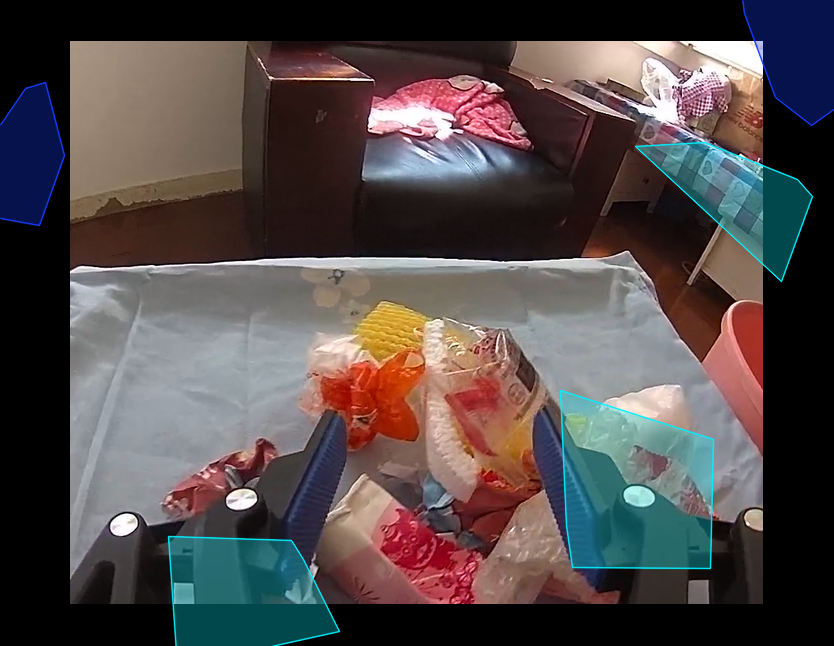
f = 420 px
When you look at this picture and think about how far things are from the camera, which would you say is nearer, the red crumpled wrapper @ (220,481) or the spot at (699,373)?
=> red crumpled wrapper @ (220,481)
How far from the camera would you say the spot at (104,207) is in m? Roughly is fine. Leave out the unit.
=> 1.13
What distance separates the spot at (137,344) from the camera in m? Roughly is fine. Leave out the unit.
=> 0.24
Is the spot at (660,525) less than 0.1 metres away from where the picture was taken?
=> yes
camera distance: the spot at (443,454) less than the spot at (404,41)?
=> yes
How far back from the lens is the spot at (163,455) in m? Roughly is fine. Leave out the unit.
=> 0.19
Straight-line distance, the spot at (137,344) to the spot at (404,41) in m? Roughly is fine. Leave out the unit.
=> 1.17
